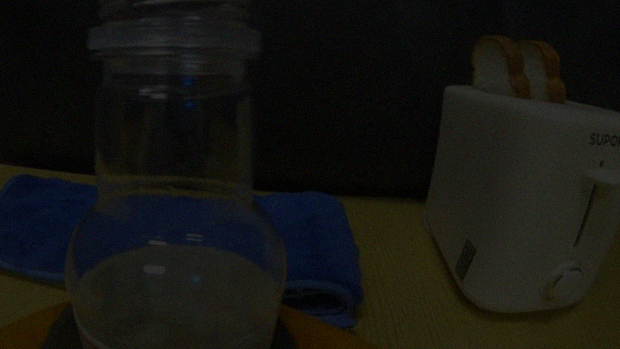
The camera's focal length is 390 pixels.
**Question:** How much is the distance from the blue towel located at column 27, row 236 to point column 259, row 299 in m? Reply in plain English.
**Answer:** Point column 259, row 299 lies at a distance from the blue towel located at column 27, row 236 of about 0.256 metres.

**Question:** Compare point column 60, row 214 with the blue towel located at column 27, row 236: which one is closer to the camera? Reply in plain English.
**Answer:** Comparing how far point column 60, row 214 and the blue towel located at column 27, row 236 are from the camera, the nearer is the blue towel located at column 27, row 236.

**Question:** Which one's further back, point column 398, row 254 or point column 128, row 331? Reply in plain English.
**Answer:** From the camera's viewpoint, the farther of point column 398, row 254 and point column 128, row 331 is point column 398, row 254.

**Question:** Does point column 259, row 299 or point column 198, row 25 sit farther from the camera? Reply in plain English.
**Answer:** Of point column 259, row 299 and point column 198, row 25, the one with the larger depth is point column 259, row 299.

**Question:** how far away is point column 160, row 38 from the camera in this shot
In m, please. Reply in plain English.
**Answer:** The camera depth at point column 160, row 38 is 0.068 metres.

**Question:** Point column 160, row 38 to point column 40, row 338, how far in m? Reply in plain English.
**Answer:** The 3D distance between point column 160, row 38 and point column 40, row 338 comes to 0.110 metres.

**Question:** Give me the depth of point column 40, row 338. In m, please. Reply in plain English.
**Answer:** In camera coordinates, point column 40, row 338 has a depth of 0.088 metres.

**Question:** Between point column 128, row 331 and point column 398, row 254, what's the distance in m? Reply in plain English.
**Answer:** The distance separating point column 128, row 331 and point column 398, row 254 is roughly 0.291 metres.

